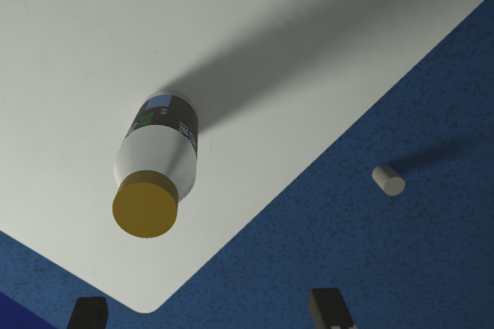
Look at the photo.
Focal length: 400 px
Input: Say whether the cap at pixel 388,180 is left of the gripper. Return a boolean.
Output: False
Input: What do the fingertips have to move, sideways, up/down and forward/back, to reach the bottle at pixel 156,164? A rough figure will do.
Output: Left 2 cm / up 1 cm / forward 8 cm
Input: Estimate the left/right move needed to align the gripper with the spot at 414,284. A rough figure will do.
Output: Right 20 cm
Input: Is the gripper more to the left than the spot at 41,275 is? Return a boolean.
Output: False
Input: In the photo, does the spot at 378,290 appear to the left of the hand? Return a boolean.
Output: False
